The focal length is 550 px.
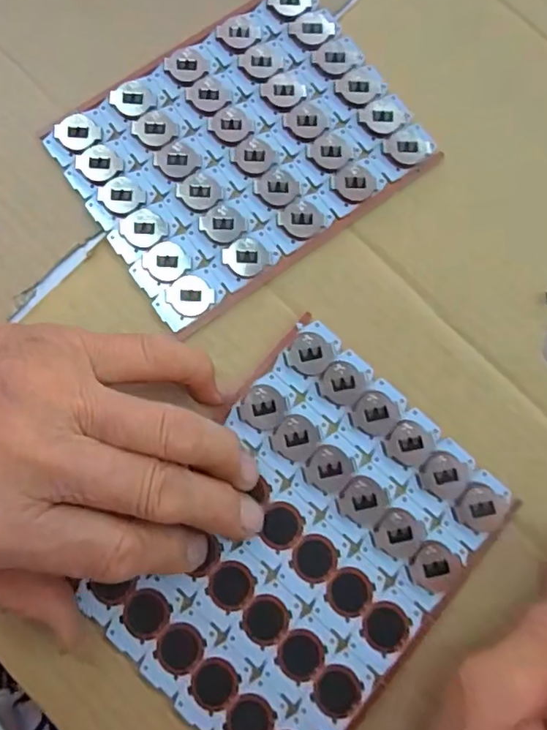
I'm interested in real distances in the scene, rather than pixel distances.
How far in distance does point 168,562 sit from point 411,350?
0.133m

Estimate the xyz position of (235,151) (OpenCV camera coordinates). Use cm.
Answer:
(-1.8, -9.8, 23.8)

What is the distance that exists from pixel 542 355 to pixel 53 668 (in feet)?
0.788

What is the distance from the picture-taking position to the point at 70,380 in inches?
7.19

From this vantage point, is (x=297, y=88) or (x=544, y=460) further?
(x=544, y=460)

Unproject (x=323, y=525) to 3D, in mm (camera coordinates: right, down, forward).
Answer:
(17, 61, 248)

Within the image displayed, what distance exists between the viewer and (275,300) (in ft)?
0.799

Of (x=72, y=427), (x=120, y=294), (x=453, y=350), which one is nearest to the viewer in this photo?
(x=72, y=427)

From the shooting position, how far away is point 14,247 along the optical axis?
0.734ft

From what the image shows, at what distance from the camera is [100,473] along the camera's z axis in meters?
0.180

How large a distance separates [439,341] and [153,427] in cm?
13.8

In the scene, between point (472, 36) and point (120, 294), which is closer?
point (120, 294)

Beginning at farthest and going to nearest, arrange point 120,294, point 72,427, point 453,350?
point 453,350 > point 120,294 > point 72,427

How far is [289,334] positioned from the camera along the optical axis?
245 mm

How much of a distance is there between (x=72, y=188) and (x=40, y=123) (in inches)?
1.37

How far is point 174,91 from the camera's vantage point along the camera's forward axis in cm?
23.3

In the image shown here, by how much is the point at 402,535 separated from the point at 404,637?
3.7cm

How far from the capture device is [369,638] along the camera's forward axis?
25.1cm

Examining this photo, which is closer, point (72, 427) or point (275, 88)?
point (72, 427)

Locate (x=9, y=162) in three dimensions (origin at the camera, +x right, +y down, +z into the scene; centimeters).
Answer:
(-12.1, -9.2, 22.2)

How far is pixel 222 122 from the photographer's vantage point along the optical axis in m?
0.235

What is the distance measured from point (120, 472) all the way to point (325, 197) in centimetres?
14.7

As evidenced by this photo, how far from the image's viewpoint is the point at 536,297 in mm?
269
